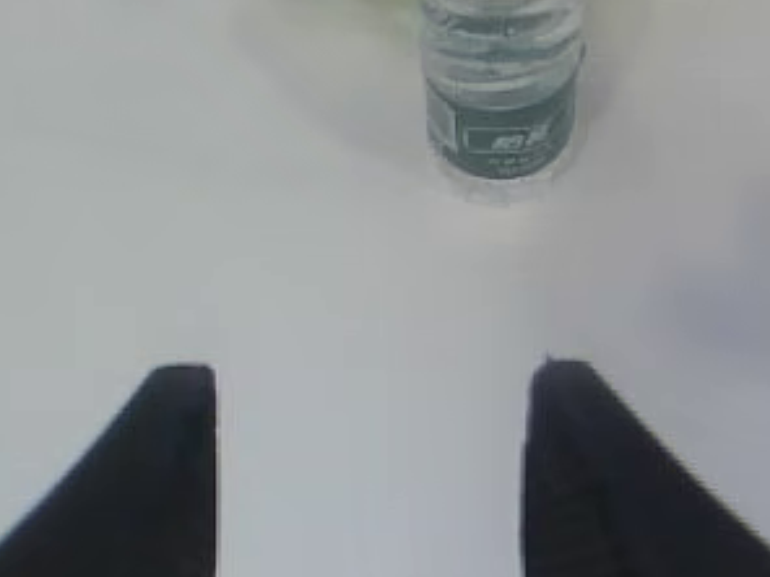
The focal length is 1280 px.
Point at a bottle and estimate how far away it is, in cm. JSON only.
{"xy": [503, 45], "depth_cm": 42.9}
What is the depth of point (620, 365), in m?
0.49
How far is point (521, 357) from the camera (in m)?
0.49
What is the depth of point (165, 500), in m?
0.09
